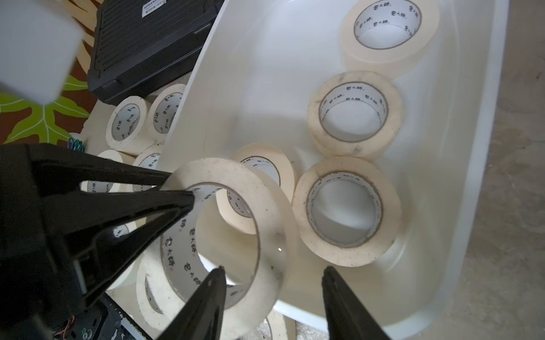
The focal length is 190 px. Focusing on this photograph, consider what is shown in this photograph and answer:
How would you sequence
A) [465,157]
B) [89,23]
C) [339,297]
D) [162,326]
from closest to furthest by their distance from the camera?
[339,297], [465,157], [162,326], [89,23]

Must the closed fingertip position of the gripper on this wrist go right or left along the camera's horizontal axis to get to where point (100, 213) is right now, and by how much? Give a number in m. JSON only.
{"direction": "left", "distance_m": 0.084}

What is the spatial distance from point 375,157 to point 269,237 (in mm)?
189

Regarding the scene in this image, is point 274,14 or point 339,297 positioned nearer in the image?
point 339,297

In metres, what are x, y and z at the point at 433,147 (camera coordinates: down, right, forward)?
(-0.024, 0.183, 0.215)

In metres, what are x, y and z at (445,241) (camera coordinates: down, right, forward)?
(0.051, 0.133, 0.145)

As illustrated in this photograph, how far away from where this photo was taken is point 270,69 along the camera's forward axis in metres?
0.35

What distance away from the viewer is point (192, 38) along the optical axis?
0.36 meters

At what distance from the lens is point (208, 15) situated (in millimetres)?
334

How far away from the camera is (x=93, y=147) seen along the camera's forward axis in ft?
1.56

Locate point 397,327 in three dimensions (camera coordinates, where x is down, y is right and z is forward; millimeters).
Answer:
(106, 91, 138)

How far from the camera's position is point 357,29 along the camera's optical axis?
29.1 cm

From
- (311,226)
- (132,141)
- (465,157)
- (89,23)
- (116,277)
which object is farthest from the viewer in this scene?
(89,23)

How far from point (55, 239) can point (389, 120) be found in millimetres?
282

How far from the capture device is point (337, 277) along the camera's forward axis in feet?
0.28

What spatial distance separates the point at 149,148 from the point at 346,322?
390 millimetres

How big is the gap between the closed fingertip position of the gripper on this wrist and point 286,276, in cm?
2.5

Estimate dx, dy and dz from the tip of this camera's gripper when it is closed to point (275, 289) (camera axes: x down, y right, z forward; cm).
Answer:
(1.5, 0.2, 1.7)

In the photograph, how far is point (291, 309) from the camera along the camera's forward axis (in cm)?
16.2

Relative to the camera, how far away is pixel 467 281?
7.80 inches

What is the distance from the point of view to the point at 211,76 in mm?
299

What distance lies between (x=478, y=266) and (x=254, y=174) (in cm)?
25.4

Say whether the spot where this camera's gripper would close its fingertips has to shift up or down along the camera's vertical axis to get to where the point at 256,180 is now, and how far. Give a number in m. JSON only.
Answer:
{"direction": "up", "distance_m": 0.044}

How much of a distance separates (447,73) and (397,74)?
0.05 metres

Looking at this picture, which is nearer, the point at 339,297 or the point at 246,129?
the point at 339,297

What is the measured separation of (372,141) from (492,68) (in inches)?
4.11

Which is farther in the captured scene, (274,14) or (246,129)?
(274,14)
